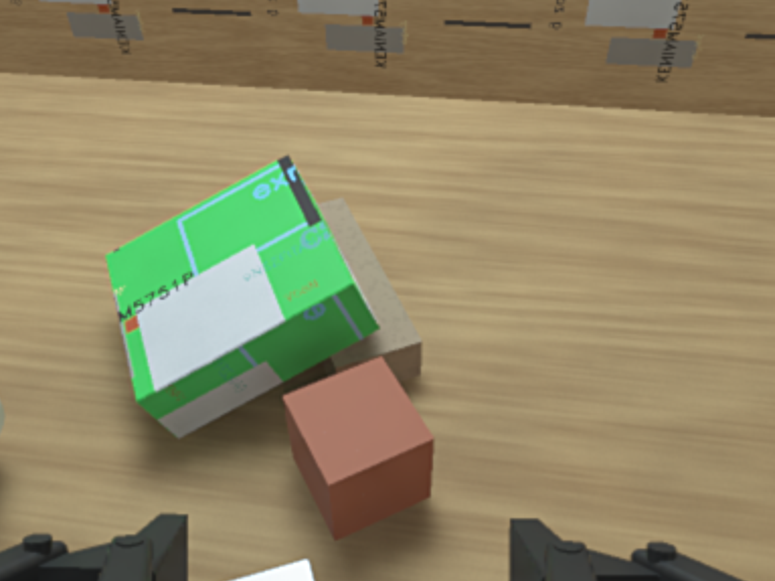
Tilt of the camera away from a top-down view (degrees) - 43°
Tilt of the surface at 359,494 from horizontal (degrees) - 90°
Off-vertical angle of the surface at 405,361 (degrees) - 0°
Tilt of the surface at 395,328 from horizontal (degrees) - 0°
